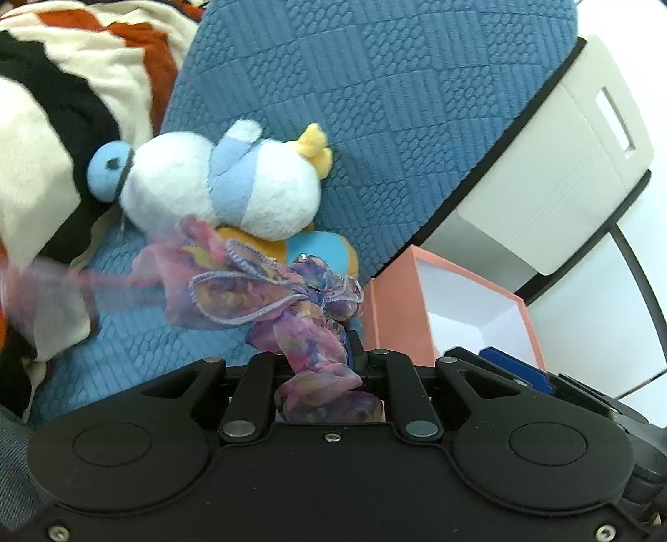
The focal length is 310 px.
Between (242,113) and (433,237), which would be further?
(433,237)

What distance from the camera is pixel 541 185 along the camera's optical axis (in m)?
0.364

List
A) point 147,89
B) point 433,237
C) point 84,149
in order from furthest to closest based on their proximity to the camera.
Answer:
point 433,237, point 147,89, point 84,149

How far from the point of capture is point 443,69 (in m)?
0.266

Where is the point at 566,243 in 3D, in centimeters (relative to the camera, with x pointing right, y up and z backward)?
(42.9, 4.3, -44.8)

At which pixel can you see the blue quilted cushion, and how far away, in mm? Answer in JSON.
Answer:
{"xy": [375, 104], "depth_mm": 301}

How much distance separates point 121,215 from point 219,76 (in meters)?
0.216

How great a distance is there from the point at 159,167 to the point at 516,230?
0.494 m

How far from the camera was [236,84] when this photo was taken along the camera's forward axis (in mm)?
286

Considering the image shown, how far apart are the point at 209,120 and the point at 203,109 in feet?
0.053

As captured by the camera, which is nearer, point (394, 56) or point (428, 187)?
point (394, 56)

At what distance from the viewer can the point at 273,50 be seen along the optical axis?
261mm

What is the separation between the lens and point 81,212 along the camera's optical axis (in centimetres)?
25.6

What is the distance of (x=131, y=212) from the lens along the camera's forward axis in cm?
27.9

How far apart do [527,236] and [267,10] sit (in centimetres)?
48.5

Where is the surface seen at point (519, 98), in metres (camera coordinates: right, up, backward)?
(0.212, 0.191, -0.266)

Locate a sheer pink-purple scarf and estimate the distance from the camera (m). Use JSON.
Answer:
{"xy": [267, 288], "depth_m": 0.108}

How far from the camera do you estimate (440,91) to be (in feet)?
0.930

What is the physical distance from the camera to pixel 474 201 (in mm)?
389
